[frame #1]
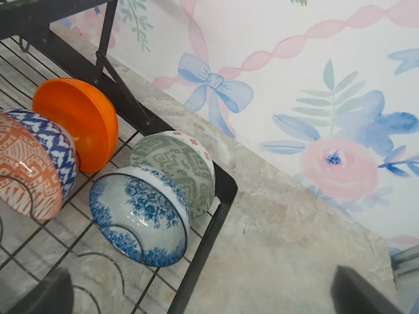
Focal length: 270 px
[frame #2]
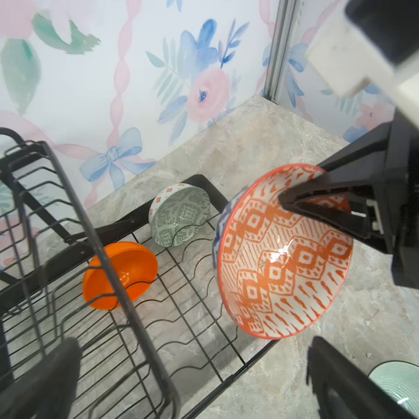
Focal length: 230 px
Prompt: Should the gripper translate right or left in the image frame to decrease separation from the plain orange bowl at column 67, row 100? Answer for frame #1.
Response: Left.

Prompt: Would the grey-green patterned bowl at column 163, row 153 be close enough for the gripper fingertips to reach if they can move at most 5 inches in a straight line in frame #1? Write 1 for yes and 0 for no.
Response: 0

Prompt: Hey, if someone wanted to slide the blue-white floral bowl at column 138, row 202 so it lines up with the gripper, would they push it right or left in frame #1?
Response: Right.

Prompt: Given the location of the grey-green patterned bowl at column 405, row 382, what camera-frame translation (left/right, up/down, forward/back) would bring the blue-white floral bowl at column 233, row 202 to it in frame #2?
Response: 9.2 inches right, 8.0 inches down and 4.5 inches forward.

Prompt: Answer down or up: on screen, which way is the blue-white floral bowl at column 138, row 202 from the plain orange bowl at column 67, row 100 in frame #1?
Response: Down.

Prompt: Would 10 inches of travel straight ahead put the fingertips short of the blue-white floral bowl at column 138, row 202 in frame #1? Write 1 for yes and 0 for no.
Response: 0

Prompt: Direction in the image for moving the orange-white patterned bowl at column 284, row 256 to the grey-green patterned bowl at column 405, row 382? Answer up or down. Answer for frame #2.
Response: Down.

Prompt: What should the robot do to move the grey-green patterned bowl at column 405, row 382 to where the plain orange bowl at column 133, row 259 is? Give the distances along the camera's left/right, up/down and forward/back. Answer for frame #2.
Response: 14.1 inches left, 5.1 inches up and 2.8 inches forward.

